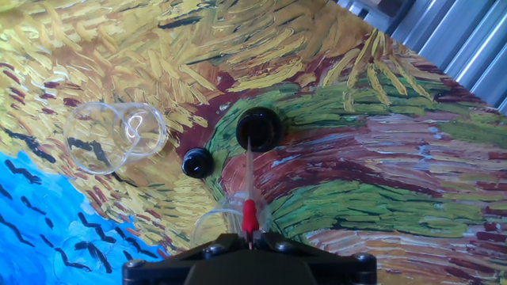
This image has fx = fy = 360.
the glossy dark bottle at pixel (259,123) width estimate ... 5 cm
